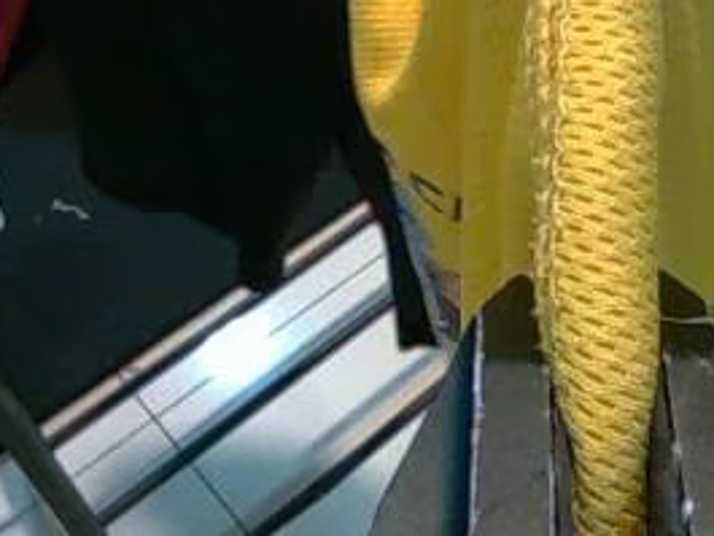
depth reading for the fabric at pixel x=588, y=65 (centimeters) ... 8.1
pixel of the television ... No television in this image
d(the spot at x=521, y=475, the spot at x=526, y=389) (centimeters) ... 0.7
